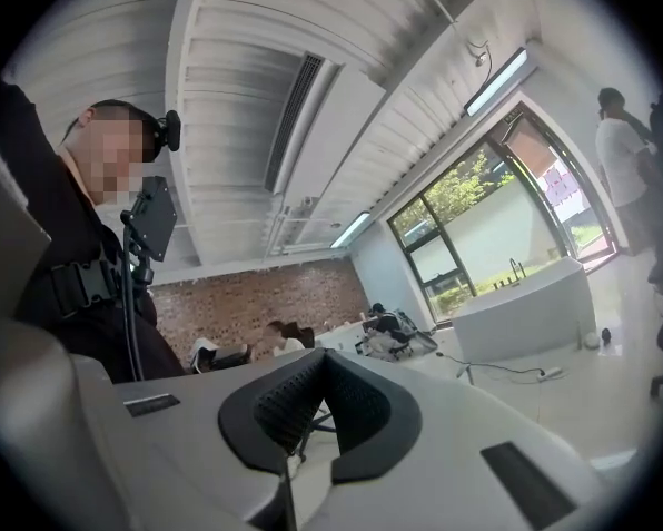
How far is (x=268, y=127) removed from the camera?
7.053 ft

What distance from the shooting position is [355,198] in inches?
203.05

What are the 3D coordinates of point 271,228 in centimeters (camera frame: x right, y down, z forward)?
(-172.1, -106.5, 455.0)

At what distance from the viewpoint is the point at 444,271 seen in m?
5.03

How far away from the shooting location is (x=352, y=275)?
25.558 feet

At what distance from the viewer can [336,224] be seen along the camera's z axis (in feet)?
17.55

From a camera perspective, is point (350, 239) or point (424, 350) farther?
point (350, 239)

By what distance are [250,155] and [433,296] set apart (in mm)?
6737

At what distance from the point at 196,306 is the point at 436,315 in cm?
822.3

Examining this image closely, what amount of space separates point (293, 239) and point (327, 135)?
13.111ft

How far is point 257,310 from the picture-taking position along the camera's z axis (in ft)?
17.15

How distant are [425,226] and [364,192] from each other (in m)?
2.48

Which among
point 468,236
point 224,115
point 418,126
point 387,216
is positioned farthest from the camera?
point 387,216

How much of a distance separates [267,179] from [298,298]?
4.40 meters

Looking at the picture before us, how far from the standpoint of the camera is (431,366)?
3218 millimetres

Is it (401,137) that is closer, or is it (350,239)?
(401,137)

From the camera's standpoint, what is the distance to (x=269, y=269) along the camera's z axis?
6022 millimetres

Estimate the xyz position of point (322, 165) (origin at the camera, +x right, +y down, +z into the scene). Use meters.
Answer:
(-0.159, -1.904, 2.851)

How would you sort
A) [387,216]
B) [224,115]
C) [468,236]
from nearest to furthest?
[224,115], [468,236], [387,216]

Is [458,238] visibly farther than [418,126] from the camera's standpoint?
Yes

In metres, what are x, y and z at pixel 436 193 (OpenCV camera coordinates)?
(3.517, -2.355, 4.785)

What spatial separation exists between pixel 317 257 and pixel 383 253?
9.061 feet

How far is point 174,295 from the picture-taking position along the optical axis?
158.63 inches
